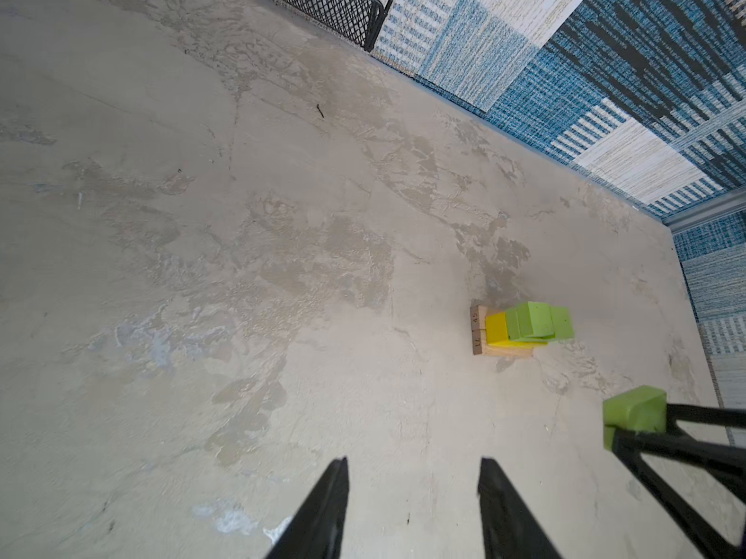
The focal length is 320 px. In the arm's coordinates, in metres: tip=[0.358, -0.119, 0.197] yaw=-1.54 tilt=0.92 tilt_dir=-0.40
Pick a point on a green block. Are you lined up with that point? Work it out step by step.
Green block: at (636, 410)
Where the gripper would land if it went straight down: (295, 411)
Gap right in the picture ≈ 0.183 m
Gap up in the picture ≈ 0.002 m
Picture right, in the arm's axes = (cos(yaw), sin(yaw)) = (cos(-1.54), sin(-1.54)) = (0.031, -1.000)
Picture up, in the arm's axes = (-sin(yaw), cos(yaw)) = (1.000, 0.031)
Move = gap right · picture right + gap up · picture up = 0.183 · (0.031, -1.000) + 0.002 · (1.000, 0.031) = (0.008, -0.183) m
Target = tip + move = (0.358, -0.119) + (0.008, -0.183) = (0.366, -0.302) m
Distance to move = √(0.008² + (-0.183)²) = 0.183 m
Lined up (within 0.02 m)? 0.183 ≥ 0.02, so no
